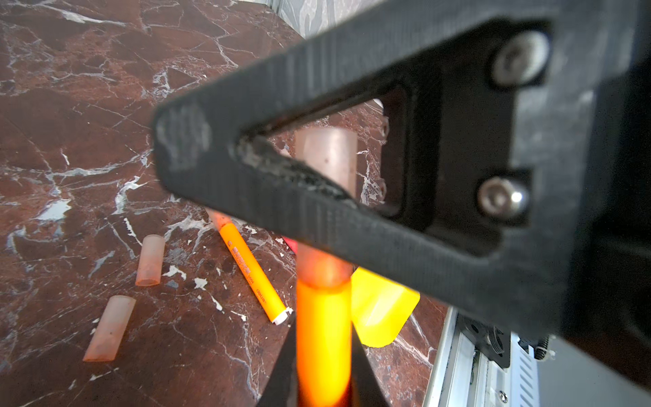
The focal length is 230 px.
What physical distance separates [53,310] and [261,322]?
0.454 feet

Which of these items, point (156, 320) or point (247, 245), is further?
point (247, 245)

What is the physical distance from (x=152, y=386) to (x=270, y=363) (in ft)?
0.257

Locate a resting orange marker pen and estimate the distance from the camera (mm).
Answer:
(252, 271), 207 mm

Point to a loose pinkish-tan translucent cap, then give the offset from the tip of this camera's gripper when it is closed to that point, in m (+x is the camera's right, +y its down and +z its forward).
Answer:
(149,260), offset (-0.137, -0.008, 0.087)

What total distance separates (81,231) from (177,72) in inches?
9.69

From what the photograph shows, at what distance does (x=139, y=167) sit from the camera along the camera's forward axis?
231 mm

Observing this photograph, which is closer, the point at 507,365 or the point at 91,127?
the point at 91,127

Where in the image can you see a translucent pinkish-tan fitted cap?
(326,155)

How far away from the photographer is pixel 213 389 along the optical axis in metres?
0.163

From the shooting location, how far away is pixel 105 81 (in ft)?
0.886

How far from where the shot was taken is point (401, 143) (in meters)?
0.071

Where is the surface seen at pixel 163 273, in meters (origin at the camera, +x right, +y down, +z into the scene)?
(-0.134, 0.056, 0.190)

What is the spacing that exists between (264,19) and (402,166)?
0.655 metres

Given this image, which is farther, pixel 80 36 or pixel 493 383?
pixel 80 36

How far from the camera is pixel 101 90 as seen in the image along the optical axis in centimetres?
26.2

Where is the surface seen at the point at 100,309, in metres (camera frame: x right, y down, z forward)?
(-0.160, 0.071, 0.163)

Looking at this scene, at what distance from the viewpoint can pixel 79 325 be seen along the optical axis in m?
0.154

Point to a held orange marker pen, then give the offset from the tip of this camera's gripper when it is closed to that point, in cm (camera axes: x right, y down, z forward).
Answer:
[323, 317], offset (0.0, -2.5, -3.9)

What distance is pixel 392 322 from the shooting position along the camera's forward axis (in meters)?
0.235

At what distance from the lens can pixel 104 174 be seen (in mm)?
214
